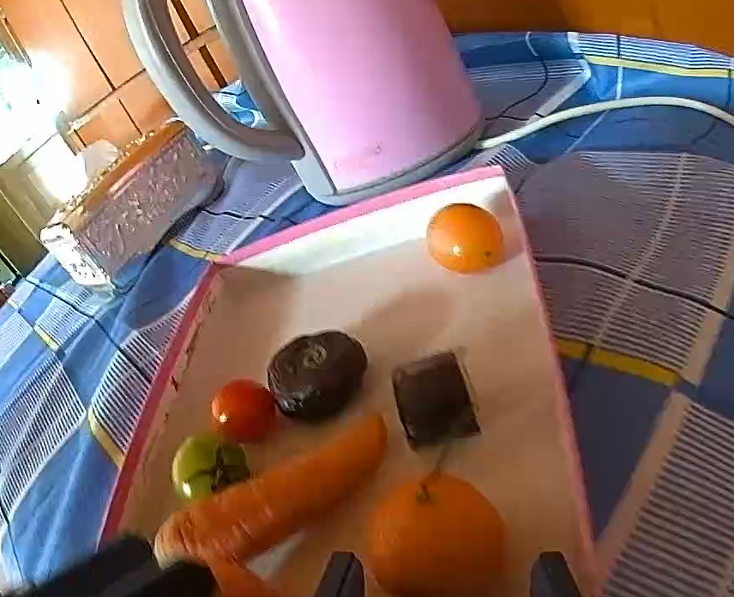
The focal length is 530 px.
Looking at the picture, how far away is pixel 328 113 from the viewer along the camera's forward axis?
318 mm

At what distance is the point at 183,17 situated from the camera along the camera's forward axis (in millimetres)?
681

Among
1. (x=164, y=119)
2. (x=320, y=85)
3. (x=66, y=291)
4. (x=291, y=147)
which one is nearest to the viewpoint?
(x=320, y=85)

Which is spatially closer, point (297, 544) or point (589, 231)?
point (297, 544)

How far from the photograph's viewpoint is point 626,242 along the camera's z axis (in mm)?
232

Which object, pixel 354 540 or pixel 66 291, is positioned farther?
pixel 66 291

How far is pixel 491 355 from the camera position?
8.11 inches

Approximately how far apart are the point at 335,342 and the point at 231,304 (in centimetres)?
12.3

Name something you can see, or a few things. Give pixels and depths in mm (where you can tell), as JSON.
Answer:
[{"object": "carrot", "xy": [278, 487], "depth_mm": 172}, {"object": "pink-rimmed white tray", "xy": [526, 305]}, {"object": "stemmed orange", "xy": [438, 539], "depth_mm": 124}]

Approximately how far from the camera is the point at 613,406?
0.169 m

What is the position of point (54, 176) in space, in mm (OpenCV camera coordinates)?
(-2309, -1030, 3364)

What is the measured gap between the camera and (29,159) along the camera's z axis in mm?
3202

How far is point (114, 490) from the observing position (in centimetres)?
20.2

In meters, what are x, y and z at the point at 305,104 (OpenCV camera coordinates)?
(-0.041, -0.123, 0.316)

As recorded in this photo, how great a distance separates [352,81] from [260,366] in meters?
0.177

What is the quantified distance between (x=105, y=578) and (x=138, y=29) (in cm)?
27.5

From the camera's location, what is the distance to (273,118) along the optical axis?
329mm

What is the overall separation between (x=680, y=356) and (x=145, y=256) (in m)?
0.459
